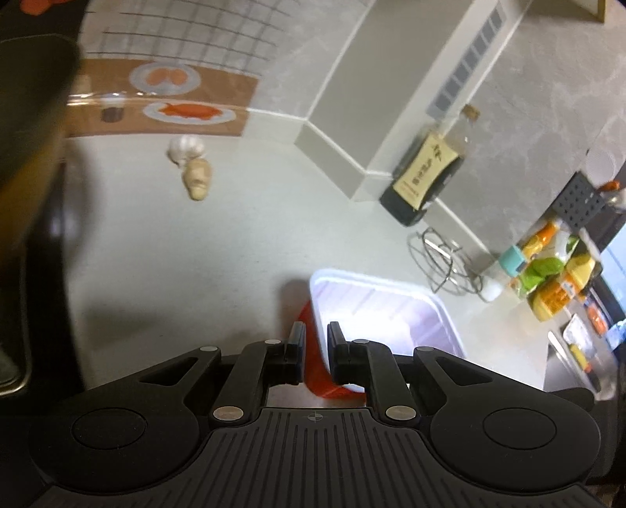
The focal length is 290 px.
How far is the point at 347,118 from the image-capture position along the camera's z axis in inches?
19.92

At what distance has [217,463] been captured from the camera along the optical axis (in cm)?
4.4

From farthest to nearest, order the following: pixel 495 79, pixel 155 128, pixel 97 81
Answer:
pixel 495 79, pixel 155 128, pixel 97 81

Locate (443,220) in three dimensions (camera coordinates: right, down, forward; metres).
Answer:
(0.276, -0.083, 0.587)

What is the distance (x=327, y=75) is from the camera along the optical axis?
50.7cm

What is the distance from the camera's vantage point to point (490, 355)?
15.24 inches

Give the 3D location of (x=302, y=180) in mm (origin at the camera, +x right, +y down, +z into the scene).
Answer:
(-20, -134, 491)

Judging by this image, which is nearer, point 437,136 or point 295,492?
point 295,492

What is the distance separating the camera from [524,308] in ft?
1.98

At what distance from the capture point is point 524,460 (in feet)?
0.12

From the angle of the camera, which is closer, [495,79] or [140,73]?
[140,73]

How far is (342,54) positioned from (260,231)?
41.2 cm

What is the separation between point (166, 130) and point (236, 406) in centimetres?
46.7

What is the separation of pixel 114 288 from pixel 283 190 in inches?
11.43

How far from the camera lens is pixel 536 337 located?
53.2 centimetres

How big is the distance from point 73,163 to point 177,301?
0.25 meters

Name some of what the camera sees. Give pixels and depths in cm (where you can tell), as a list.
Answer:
- white foam tray (384,309)
- red tray (313,352)
- wire stand (442,258)
- brown placemat (157,102): 35.1 cm
- dark sauce bottle (425,176): 49.2 cm

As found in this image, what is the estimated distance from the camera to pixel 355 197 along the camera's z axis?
518 millimetres
